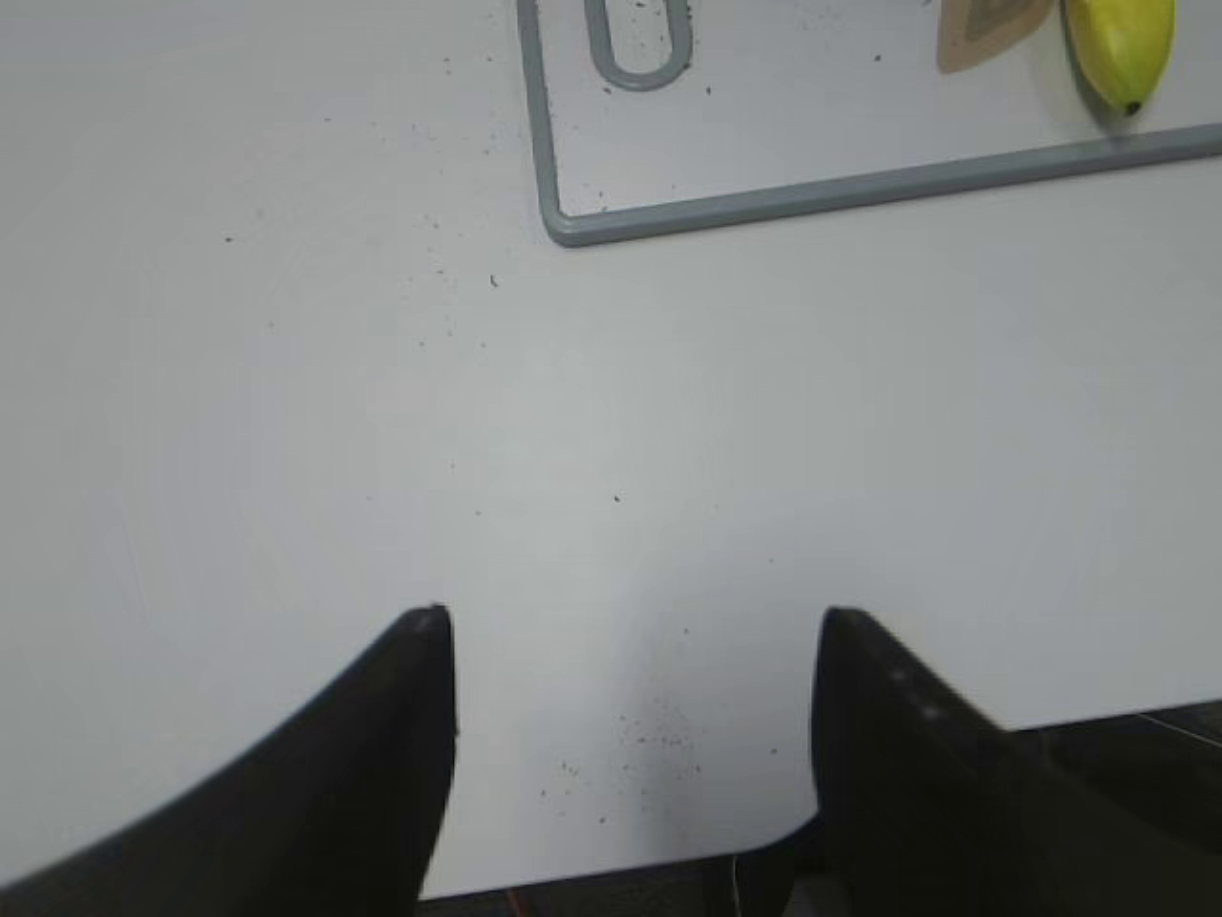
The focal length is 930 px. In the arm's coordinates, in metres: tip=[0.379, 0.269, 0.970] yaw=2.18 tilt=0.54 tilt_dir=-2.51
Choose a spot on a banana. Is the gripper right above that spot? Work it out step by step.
Banana: pixel (1121, 37)
Spot straight below the gripper: (631, 627)
Gap right in the picture: about 0.169 m
Gap up in the picture: about 0.205 m
Picture right, in the arm's axes = (cos(yaw), sin(yaw)) = (cos(2.18), sin(2.18)) = (-0.572, 0.820)
Picture up, in the arm's axes = (-sin(yaw), cos(yaw)) = (-0.820, -0.572)
Move = gap right * picture right + gap up * picture up = 0.169 * (-0.572, 0.820) + 0.205 * (-0.820, -0.572) = (-0.265, 0.021) m
Target = tip + move = (0.379, 0.269) + (-0.265, 0.021) = (0.114, 0.290) m
Length of the move = sqrt((-0.265)^2 + 0.021^2) = 0.266 m
Lined up (within 0.02 m)? 0.266 >= 0.02, so no
